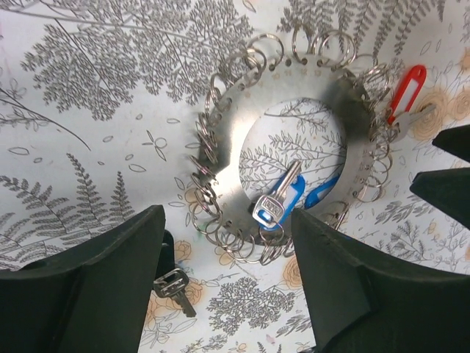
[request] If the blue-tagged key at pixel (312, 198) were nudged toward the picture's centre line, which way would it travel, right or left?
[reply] left
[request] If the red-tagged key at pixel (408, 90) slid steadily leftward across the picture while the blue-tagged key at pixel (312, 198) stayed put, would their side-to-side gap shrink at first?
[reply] yes
